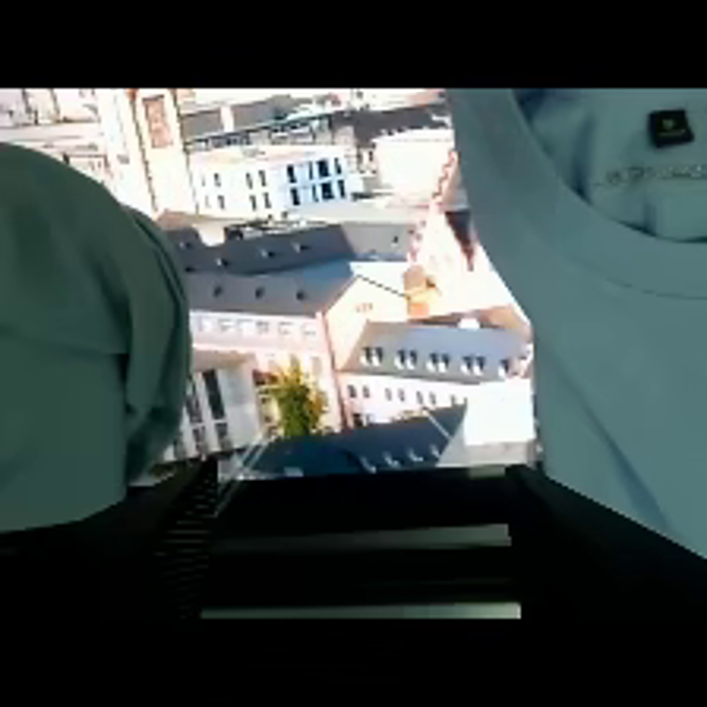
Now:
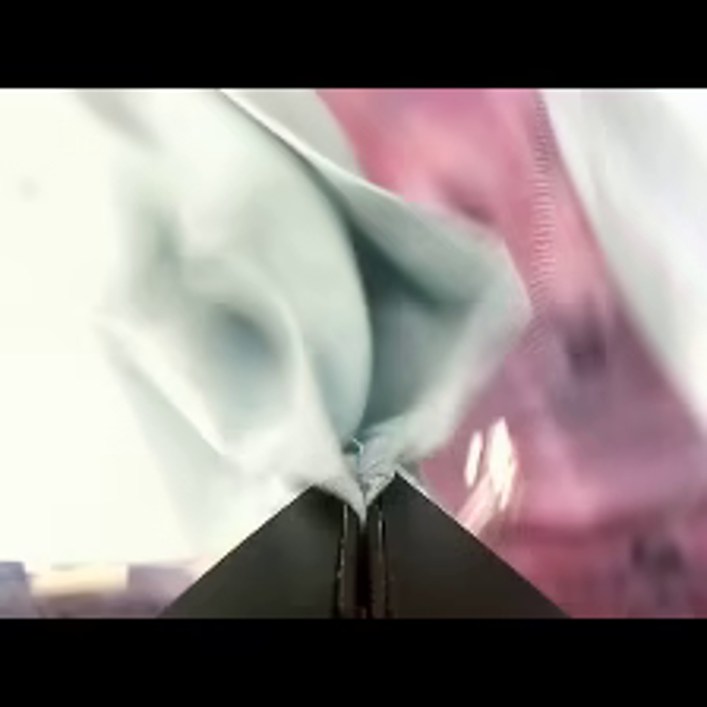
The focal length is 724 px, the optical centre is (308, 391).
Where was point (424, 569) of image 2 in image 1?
on the gripper
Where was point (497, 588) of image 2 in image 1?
on the gripper
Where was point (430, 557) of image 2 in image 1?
on the gripper
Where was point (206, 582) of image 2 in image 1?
on the gripper
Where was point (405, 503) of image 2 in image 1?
on the gripper
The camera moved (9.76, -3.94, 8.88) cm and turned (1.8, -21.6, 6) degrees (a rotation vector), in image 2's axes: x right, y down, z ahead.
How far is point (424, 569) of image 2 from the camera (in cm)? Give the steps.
Same point in image 1: it moves with the camera, so can't triangulate
Depth ≈ 10.8 cm
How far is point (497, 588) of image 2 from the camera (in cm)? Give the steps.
Same point in image 1: it moves with the camera, so can't triangulate
Depth ≈ 10.2 cm
